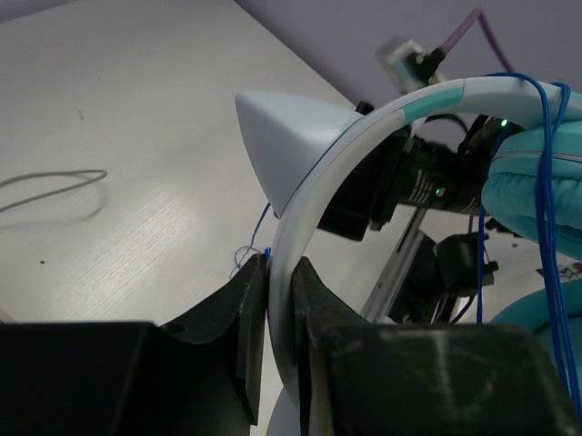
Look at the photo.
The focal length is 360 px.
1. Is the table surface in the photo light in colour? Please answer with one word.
Yes
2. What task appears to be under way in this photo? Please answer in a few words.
Handling a headphone-like object
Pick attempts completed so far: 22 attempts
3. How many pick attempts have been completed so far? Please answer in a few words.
22 attempts
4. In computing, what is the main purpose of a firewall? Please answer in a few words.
Filtering network traffic
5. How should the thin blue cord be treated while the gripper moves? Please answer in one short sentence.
Keep it slack and clear of the gripper so that it does not snag.
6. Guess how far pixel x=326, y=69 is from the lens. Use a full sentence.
The photo places pixel x=326, y=69 at a depth of 780mm.
